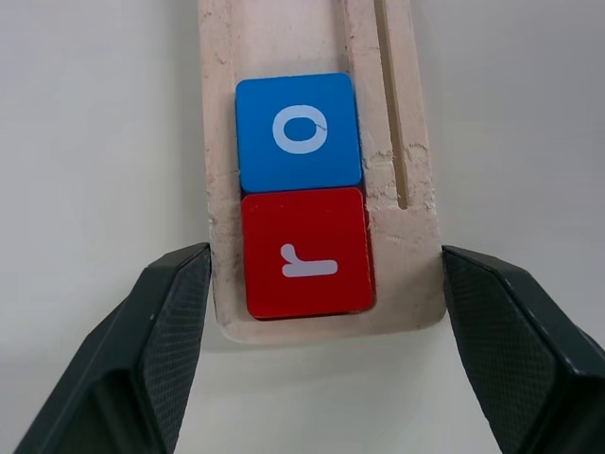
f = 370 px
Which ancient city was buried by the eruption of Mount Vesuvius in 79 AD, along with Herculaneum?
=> Pompeii
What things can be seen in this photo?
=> There is a blue block, a red block, a pale wooden holder, two black gripper fingers and a light grey surface.
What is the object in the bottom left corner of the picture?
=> A black gripper finger
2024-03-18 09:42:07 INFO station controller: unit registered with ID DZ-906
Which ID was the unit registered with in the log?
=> The unit was registered with ID DZ-906.
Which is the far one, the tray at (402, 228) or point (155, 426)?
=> the tray at (402, 228)
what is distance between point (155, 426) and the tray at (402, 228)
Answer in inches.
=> 2.8 in
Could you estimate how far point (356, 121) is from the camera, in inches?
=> 4.0 in
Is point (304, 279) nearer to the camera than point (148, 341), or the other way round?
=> point (148, 341)
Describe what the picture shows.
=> A robot's gripper is seen from above, with its black fingers on either side of a pale wooden holder containing two colored blocks marked with white characters.
